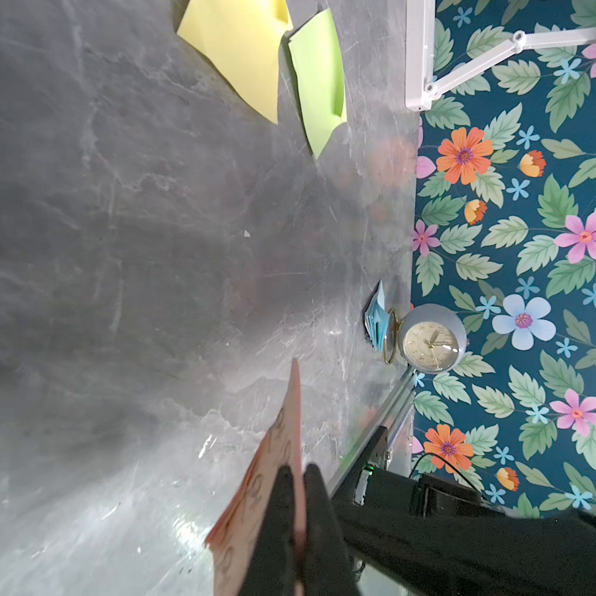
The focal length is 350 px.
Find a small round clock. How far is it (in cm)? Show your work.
Pixel: (433, 330)
Opposite edges: (408, 362), (456, 315)
Apparent span = √((456 - 408)² + (362 - 315)²) = 67 px
True span ≈ 8.9 cm
Depth = focal length · true span / apparent span = 350 · 8.9 / 67 = 46.5 cm
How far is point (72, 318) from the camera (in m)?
0.125
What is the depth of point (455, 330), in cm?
45.7
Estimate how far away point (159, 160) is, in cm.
15.2
